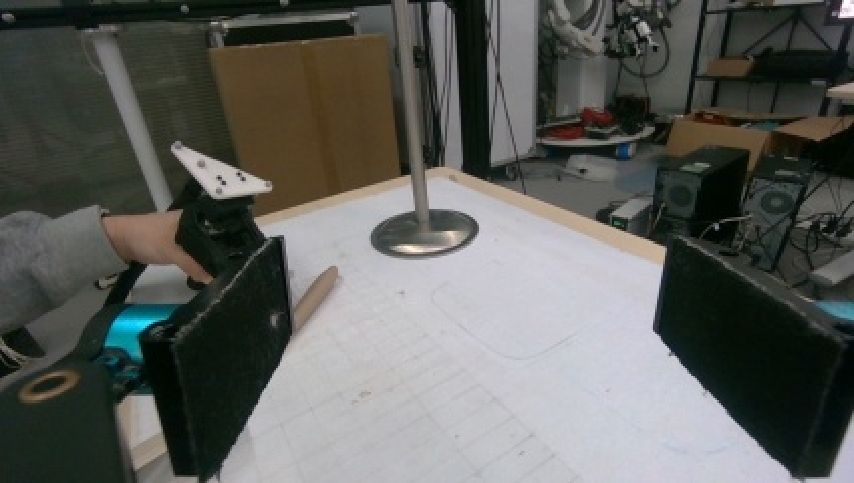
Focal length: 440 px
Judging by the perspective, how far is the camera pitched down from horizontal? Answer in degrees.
27 deg.
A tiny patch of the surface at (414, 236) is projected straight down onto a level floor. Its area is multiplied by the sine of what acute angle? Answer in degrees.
88 deg.
